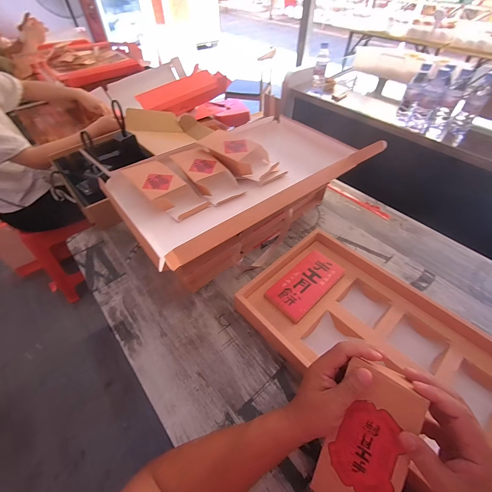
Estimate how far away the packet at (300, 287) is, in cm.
52.3
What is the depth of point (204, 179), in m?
0.547
